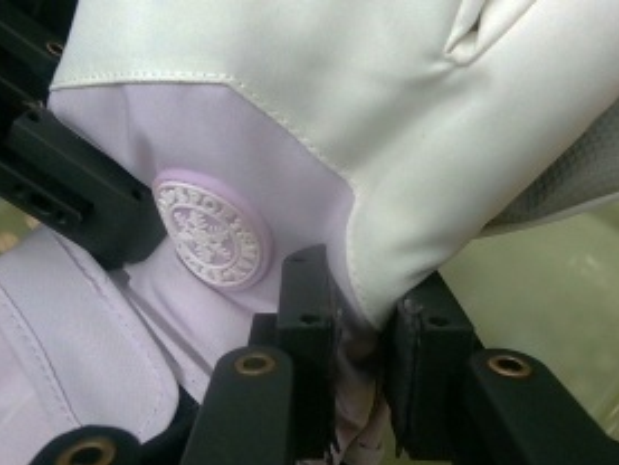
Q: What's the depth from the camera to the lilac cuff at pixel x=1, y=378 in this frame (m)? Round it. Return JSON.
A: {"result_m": 0.10}
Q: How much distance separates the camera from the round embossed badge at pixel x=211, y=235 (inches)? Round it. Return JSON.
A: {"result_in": 4}
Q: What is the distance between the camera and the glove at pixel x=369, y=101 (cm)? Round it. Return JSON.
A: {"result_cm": 8}
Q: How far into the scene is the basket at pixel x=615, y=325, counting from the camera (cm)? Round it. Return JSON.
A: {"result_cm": 20}
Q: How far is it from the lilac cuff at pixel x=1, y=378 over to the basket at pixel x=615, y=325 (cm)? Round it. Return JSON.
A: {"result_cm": 22}
